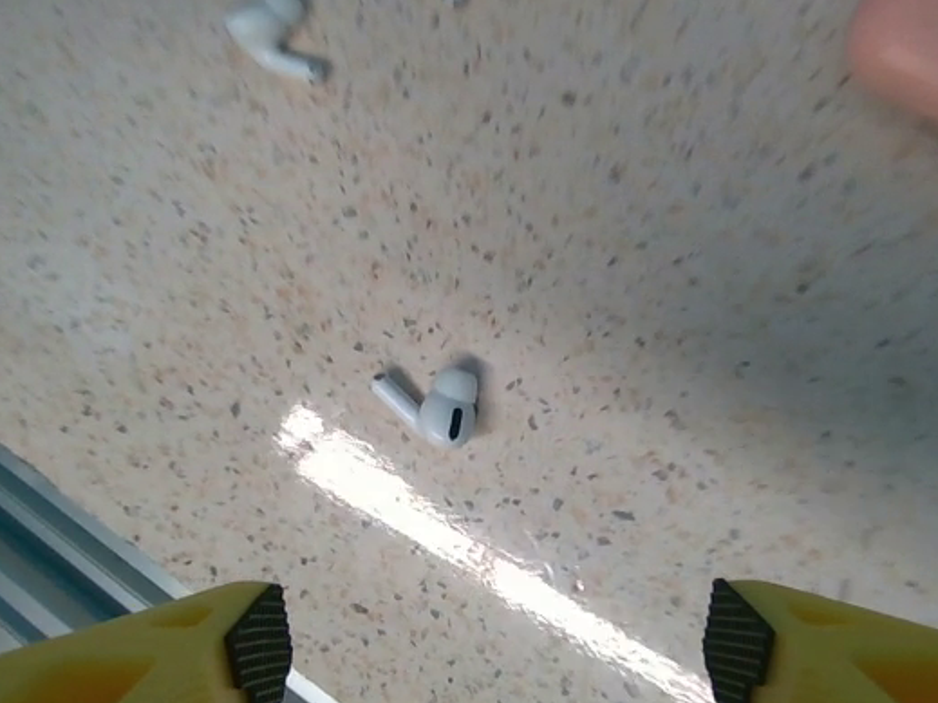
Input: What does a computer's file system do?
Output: Organises and keeps track of stored files
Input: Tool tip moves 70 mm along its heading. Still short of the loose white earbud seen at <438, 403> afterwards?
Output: Yes.
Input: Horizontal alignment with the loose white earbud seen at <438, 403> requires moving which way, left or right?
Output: left
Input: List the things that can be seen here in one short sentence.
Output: There are two white earbuds, a speckled surface, a pinkish rounded object at the top right, a metallic ridged strip at the lower left and two gripper fingers.
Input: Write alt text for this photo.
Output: Two wireless earbuds lie on a shiny speckled surface, with a gripper's two fingers at the bottom of the view.
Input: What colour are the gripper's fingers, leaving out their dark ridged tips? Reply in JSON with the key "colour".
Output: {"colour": "yellow"}
